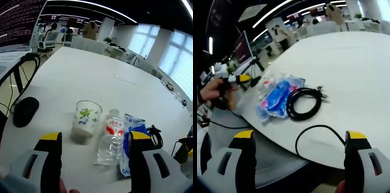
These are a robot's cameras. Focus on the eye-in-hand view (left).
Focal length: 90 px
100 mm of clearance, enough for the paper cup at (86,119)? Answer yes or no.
Yes.
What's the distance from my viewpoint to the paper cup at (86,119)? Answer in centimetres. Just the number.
18.0
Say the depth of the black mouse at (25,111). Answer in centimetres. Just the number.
16.7
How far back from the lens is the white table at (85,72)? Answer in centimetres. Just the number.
46.8
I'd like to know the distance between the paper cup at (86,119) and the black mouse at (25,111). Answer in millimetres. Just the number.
166
